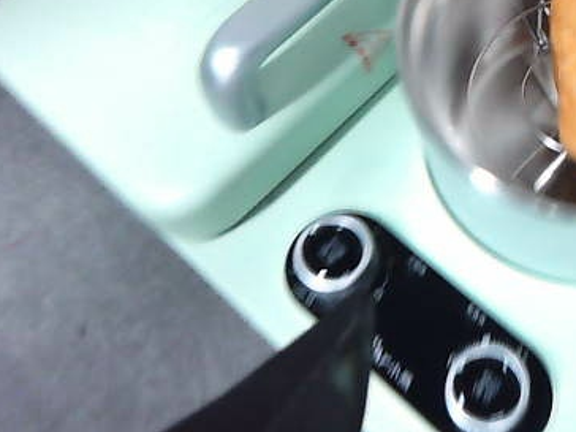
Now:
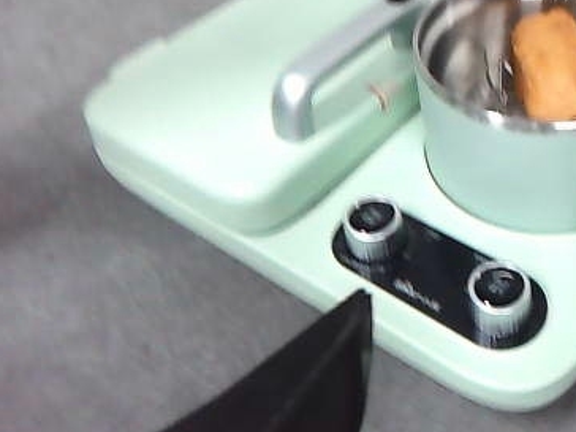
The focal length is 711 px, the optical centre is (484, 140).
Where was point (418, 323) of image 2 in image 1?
[381, 409]
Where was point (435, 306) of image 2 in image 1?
[408, 380]
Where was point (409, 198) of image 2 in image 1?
[391, 204]
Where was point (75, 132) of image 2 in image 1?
hidden
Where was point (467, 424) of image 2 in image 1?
out of view
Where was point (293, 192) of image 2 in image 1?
[236, 194]
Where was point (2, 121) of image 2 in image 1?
out of view
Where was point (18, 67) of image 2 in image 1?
out of view
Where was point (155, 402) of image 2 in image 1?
[90, 407]
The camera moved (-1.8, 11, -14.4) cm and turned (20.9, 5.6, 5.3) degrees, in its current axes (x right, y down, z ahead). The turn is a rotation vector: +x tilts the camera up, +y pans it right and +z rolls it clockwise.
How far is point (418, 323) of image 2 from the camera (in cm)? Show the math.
In image 1: (381, 409)
Lens distortion: small
Without the rotation = (381, 409) rotated by (-20.9, -5.6, -5.3) degrees = (319, 798)
Disparity in y = 798 − 323 = 475 px
Pixels from centre = 798 − 140 = 658 px
Depth = (focal length × move down − pixels from centre × move ahead) ÷ disparity = (711 × 11 − 658 × (-14.4)) ÷ 475 = (7821 − (-9475.2)) ÷ 475 = 17296.2 ÷ 475 = 36.4 cm
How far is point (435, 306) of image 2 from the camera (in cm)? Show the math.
In image 1: (408, 380)
Lens distortion: small
Without the rotation = (408, 380) rotated by (-20.9, -5.6, -5.3) degrees = (352, 747)
Disparity in y = 747 − 306 = 441 px
Pixels from centre = 747 − 140 = 607 px
Depth = (focal length × move down − pixels from centre × move ahead) ÷ disparity = (711 × 11 − 607 × (-14.4)) ÷ 441 = (7821 − (-8740.8)) ÷ 441 = 16561.8 ÷ 441 = 37.6 cm
